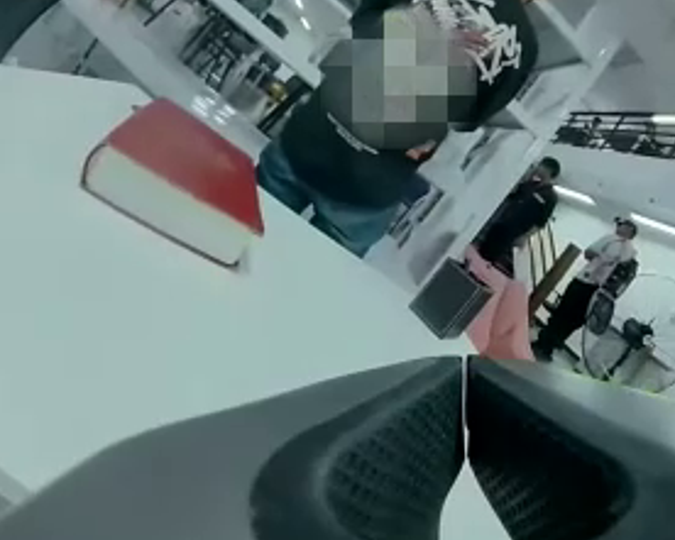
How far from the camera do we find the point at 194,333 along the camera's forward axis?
0.29 m

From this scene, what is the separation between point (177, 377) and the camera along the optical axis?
251 mm

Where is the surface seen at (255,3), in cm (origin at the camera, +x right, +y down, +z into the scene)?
(-41.9, -107.3, 135.0)

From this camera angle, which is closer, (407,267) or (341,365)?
(341,365)

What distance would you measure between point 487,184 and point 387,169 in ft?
3.66

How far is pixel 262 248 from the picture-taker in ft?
1.67

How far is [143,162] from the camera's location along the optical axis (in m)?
0.33

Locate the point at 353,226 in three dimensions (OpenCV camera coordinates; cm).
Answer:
(3.8, -11.1, 96.6)

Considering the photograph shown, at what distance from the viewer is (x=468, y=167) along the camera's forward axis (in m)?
1.94

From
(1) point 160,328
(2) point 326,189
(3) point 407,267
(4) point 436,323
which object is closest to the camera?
(1) point 160,328

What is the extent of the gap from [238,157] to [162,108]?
0.13m

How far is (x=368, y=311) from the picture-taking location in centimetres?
57.1

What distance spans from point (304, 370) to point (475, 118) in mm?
834

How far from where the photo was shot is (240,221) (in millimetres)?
392

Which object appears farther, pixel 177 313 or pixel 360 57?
pixel 360 57

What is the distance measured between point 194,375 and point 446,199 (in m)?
1.95

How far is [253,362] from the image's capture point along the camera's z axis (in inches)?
12.33

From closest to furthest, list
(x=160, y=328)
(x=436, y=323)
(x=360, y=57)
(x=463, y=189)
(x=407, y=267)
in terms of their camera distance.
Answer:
1. (x=160, y=328)
2. (x=436, y=323)
3. (x=360, y=57)
4. (x=463, y=189)
5. (x=407, y=267)

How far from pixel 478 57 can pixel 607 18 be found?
1.99 metres

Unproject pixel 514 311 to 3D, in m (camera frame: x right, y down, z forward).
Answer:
(1.006, 0.282, 2.021)

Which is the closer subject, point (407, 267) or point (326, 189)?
point (326, 189)

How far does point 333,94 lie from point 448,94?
285 mm

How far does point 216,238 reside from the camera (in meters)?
0.39
